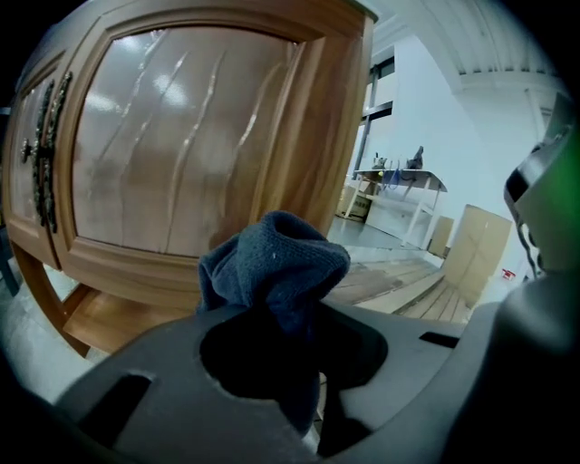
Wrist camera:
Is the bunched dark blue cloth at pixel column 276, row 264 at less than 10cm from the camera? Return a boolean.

True

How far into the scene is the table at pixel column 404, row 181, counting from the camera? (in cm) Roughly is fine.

~127cm.

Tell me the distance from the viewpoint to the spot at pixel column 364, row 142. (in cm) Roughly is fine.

~267cm.

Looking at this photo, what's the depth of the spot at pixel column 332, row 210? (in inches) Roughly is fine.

~4in.

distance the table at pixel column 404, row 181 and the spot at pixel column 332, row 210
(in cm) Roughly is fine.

~184cm.

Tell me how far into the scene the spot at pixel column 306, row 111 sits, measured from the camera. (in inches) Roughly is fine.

~3in.

